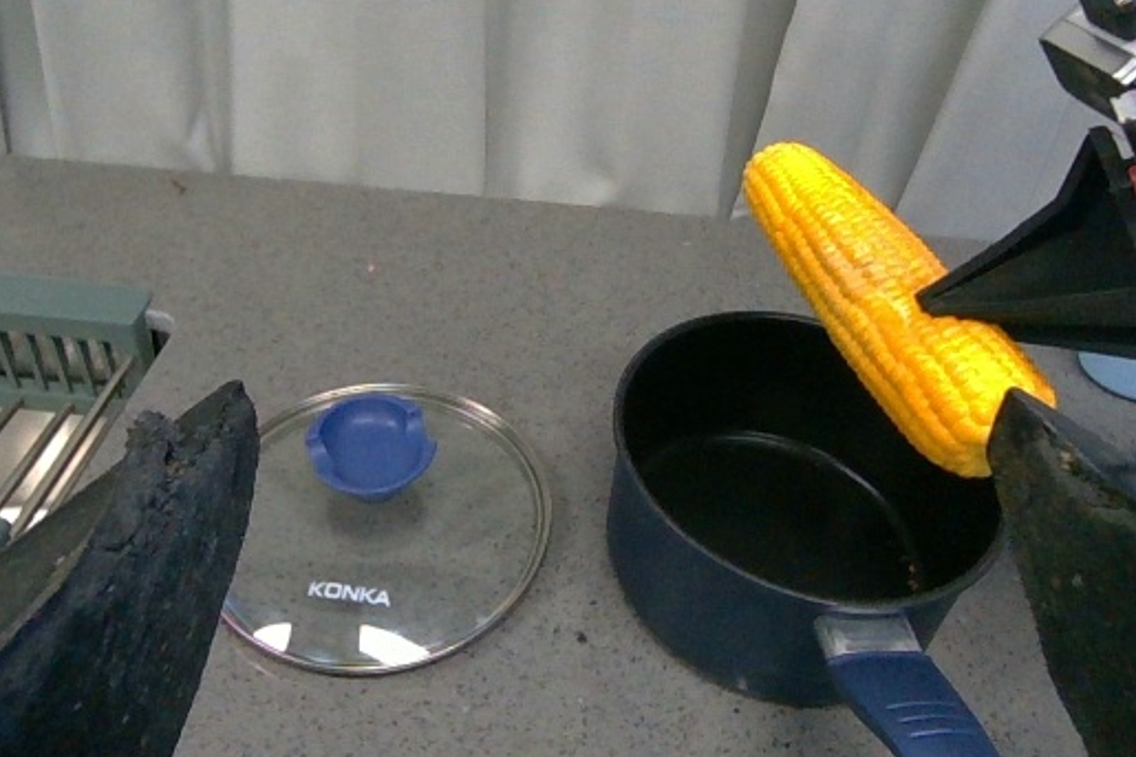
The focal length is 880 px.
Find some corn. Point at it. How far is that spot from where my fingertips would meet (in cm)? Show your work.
Where the fingertips would meet: at (624, 415), depth ≈ 10.2 cm
Corn: at (940, 374), depth ≈ 27.6 cm
Forward = object depth - fingertip depth = 27.6 - 10.2 = 17.4 cm
Right of the fingertips ≈ 11.8 cm
Down from the fingertips ≈ 1.9 cm
Straight-line distance = √(forward² + right² + down²) = √(17.4² + 11.8² + 1.9²) = 21.1 cm
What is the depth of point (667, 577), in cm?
36.0
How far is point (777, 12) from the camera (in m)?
0.62
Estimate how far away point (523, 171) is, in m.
0.70
